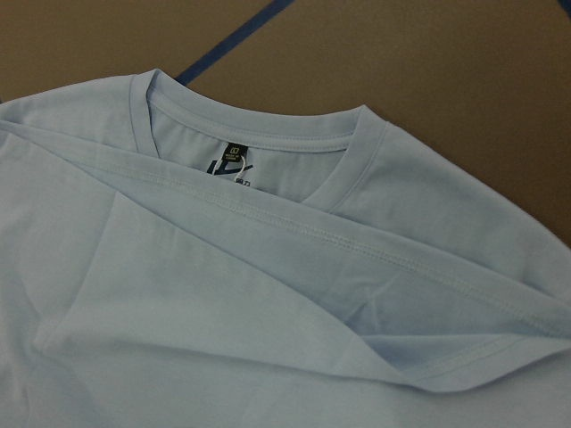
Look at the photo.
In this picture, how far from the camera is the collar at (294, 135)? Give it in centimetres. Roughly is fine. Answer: I'd say 28 cm.
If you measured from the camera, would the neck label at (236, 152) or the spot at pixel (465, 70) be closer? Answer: The spot at pixel (465, 70) is nearer the lens.
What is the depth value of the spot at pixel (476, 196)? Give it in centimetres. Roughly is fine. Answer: That's 24 cm.
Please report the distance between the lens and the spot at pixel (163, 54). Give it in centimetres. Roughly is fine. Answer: I'd say 31 cm.
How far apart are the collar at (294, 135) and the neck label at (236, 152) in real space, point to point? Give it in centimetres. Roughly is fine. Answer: Somewhere around 4 cm.
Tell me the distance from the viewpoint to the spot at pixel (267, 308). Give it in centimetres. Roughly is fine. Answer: Somewhere near 28 cm.
